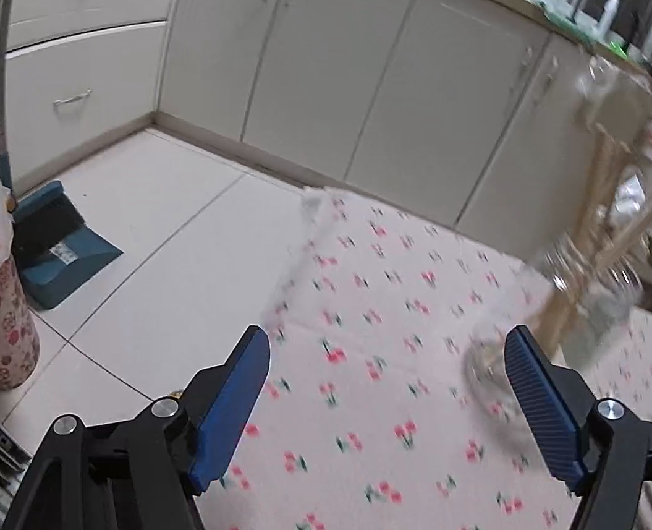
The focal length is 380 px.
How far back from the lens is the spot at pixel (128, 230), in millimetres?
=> 897 millimetres
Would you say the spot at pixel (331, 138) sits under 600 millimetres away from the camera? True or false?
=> false
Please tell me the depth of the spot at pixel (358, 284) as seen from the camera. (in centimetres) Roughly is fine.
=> 30 centimetres
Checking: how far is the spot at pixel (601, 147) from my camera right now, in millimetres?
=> 189 millimetres
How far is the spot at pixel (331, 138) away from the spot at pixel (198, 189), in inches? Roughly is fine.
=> 17 inches
